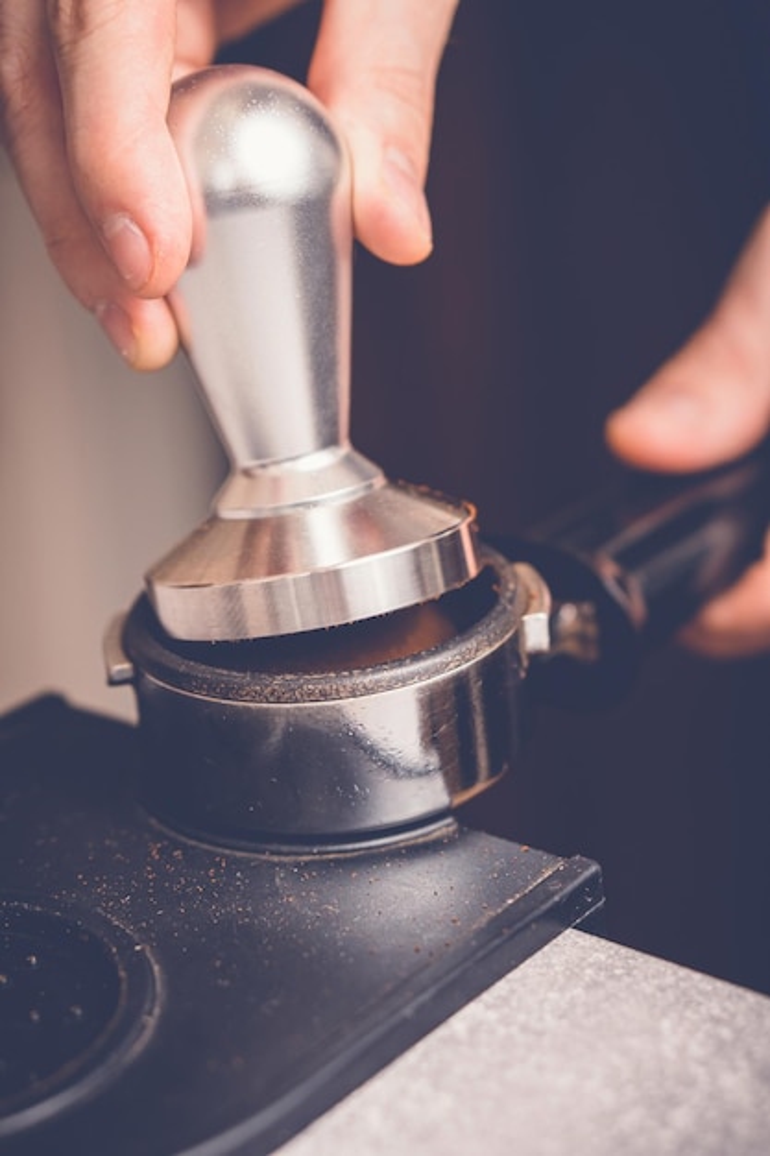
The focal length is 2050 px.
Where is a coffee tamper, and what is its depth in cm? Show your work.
Pixel: (287, 385)
Edges: (242, 69), (314, 628)
Size in pixels = sqrt((314 - 242)^2 + (628 - 69)^2) = 564 px
Actual size: about 9.3 cm
Distance = focal length * actual size / size in pixels = 2050 * 9.3 / 564 = 33.8 cm
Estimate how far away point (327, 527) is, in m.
0.339
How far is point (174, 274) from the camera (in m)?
0.331
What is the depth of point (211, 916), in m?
0.325
